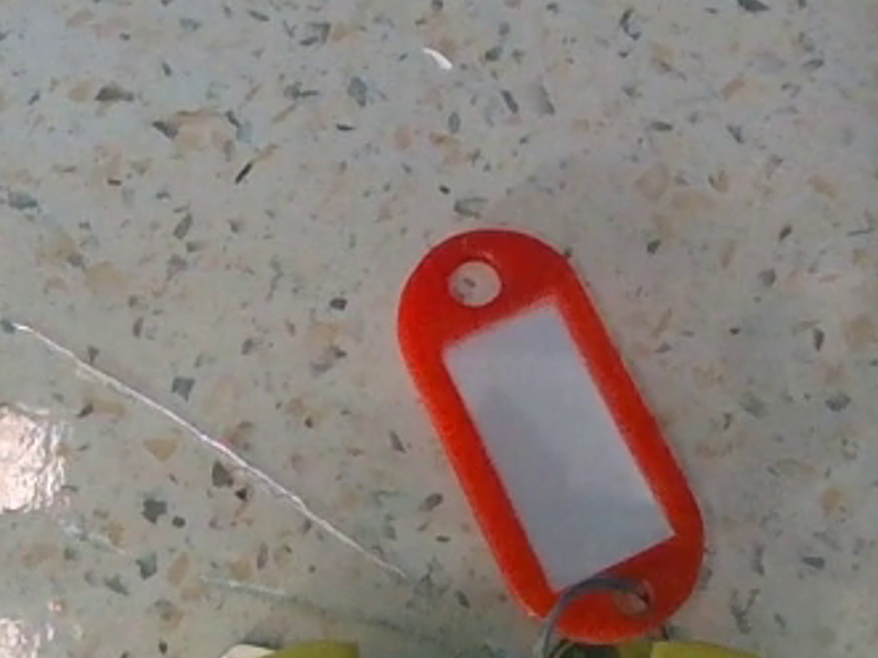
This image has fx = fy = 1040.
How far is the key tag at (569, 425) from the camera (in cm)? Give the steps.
True span ≈ 2.2 cm
Endpoints: (460, 480), (638, 391)
Apparent span = √((638 − 460)² + (480 − 391)²) = 199 px
Distance = focal length × true span / apparent span = 1040 × 2.2 / 199 = 11.5 cm
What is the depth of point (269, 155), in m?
0.13
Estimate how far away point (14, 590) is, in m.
0.11
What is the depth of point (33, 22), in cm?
13.5
